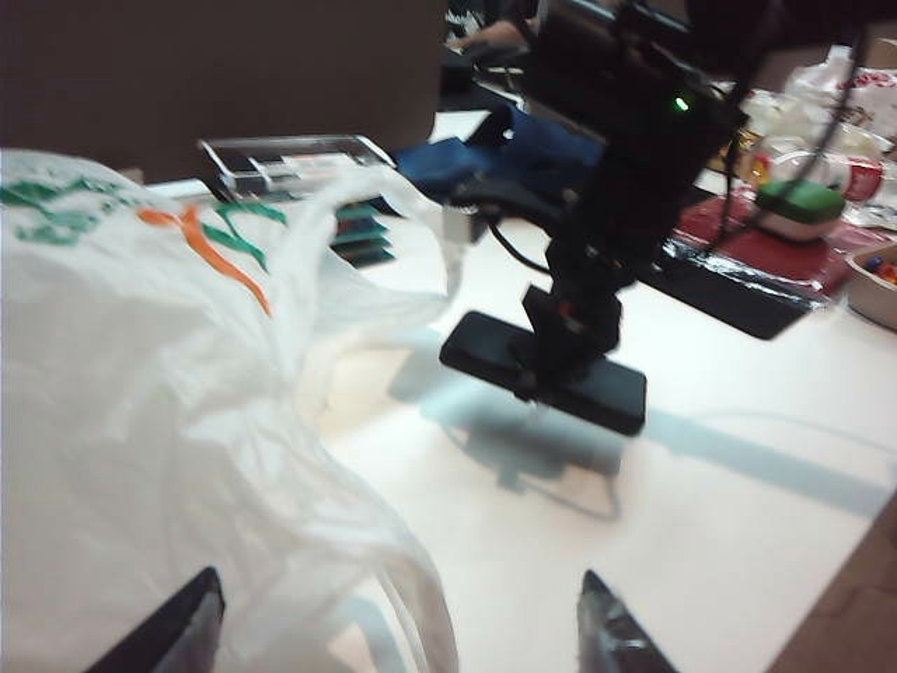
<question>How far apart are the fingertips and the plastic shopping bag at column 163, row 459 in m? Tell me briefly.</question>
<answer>0.178 metres from the fingertips.</answer>
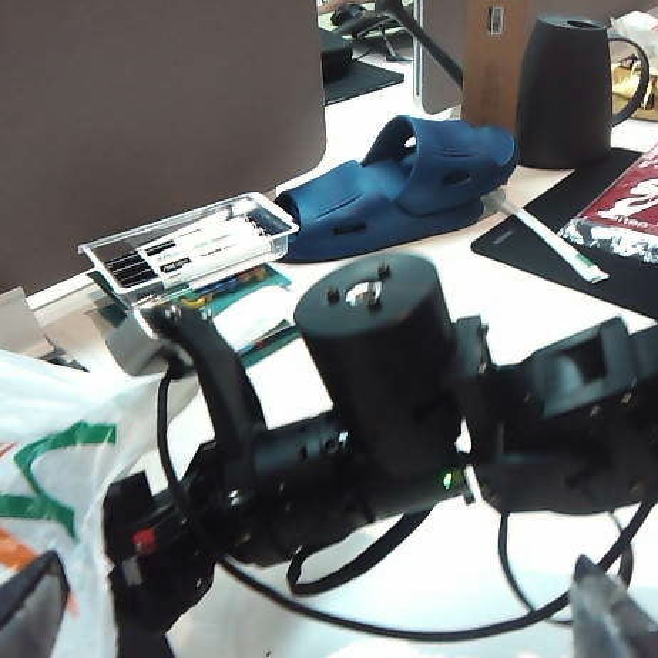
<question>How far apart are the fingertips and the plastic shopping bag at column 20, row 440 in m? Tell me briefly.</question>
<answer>0.261 metres from the fingertips.</answer>
